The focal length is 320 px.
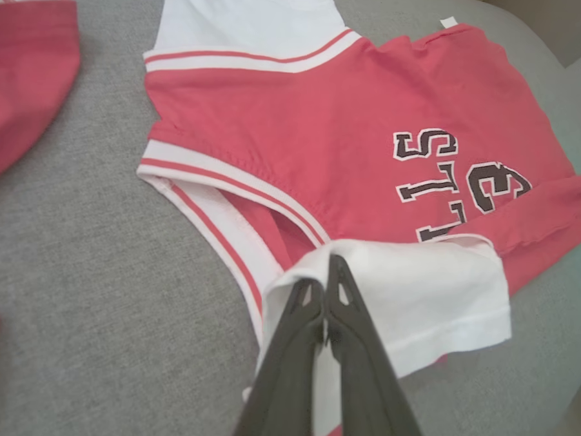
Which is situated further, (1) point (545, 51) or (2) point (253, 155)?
(1) point (545, 51)

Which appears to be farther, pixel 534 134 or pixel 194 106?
pixel 534 134

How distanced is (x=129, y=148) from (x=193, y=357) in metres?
0.11

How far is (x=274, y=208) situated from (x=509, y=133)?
257mm

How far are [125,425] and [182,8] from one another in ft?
0.79

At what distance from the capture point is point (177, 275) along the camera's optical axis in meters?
0.15

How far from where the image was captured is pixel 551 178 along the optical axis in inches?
11.27

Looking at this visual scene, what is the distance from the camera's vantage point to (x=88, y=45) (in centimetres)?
18.6

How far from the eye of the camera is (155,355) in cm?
13.4

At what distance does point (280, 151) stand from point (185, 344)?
0.360 ft

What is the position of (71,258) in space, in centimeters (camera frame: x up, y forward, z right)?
(-1.7, 13.9, -9.2)

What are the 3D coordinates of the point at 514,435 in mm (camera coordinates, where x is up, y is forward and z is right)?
(-154, 192, 157)

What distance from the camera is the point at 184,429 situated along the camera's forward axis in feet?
0.42

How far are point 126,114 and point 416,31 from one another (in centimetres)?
29.3

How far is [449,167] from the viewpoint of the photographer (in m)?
0.23

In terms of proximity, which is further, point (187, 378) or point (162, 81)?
point (162, 81)

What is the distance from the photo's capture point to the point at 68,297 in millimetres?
133

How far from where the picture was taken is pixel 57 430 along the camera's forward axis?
11.6 cm

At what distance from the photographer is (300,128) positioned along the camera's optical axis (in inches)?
7.58

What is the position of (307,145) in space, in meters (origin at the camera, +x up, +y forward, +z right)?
(0.043, 0.188, 0.011)

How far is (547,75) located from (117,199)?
1.877 ft

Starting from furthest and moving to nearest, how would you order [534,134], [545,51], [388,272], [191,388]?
[545,51], [534,134], [191,388], [388,272]

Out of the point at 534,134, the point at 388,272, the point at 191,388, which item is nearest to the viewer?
the point at 388,272
